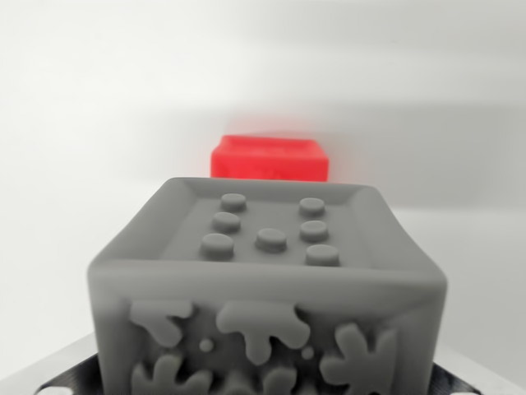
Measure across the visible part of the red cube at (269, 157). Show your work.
Physical size ~ 5.3 cm
Edges: (211, 155), (328, 160)
Size in pixels = sqrt((328 - 211)**2 + (160 - 155)**2) = 117 px
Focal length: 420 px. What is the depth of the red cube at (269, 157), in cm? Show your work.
Depth = focal length * physical size / size in pixels = 420 * 5.3 / 117 = 19.0 cm
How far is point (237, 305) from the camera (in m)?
0.070
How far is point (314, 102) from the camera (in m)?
0.232
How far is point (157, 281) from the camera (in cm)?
6.9
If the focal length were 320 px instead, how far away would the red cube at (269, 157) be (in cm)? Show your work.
Depth = focal length * physical size / size in pixels = 320 * 5.3 / 117 = 14.5 cm
